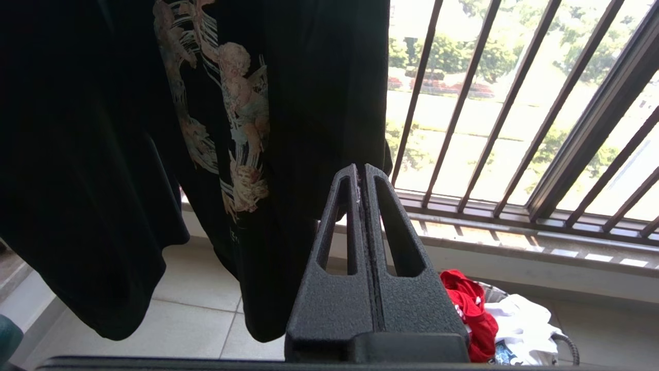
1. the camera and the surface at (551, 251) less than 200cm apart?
yes
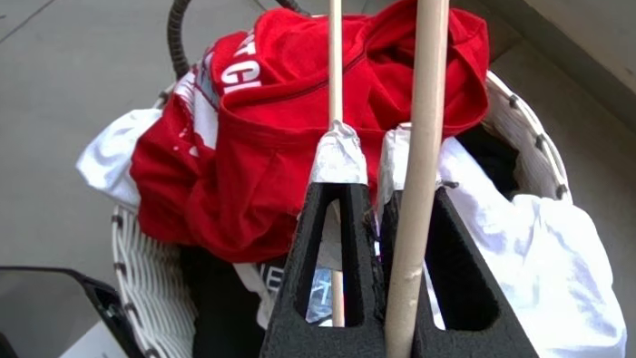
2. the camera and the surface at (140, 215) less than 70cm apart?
yes
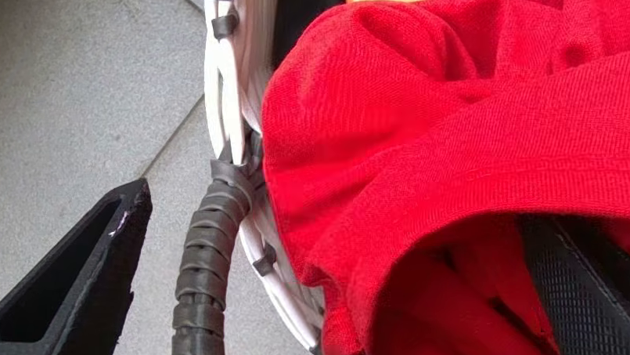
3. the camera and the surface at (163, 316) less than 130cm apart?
yes
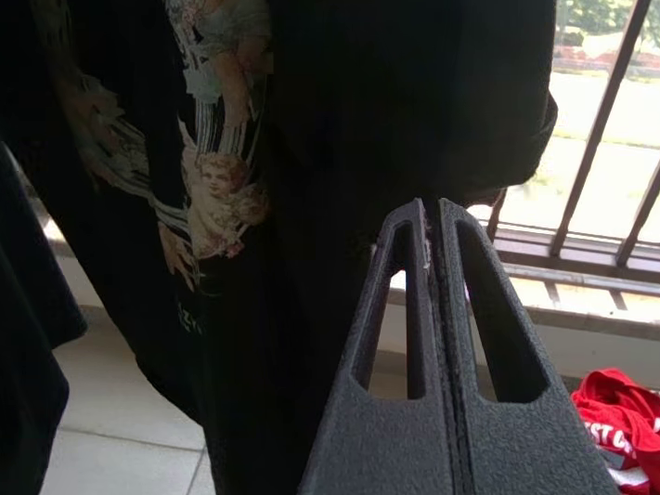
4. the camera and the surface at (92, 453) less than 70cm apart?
no
